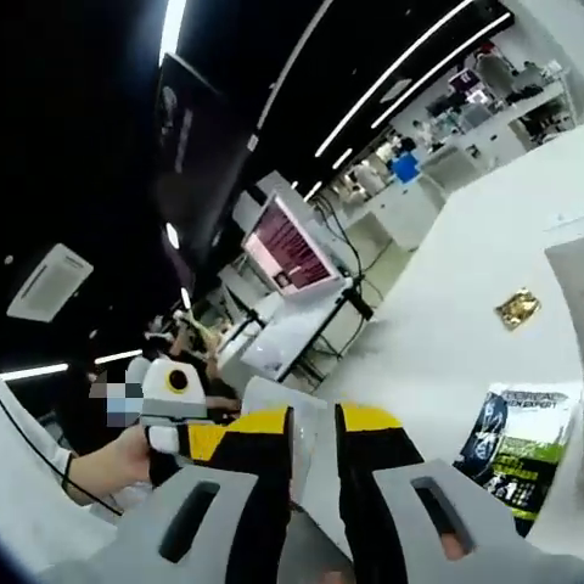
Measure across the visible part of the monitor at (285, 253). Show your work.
Real size: about 22.1 cm
Edge pixels: (258, 219), (313, 287)
Apparent size = sqrt((313 - 258)^2 + (287 - 219)^2) = 87 px
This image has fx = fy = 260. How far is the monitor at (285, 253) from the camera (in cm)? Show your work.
Depth = focal length * real size / apparent size = 260 * 22.1 / 87 = 66.0 cm
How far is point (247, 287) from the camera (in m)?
5.386
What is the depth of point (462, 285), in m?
0.447
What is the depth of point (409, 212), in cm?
254.6
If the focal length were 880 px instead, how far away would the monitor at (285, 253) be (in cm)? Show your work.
Depth = focal length * real size / apparent size = 880 * 22.1 / 87 = 223.5 cm
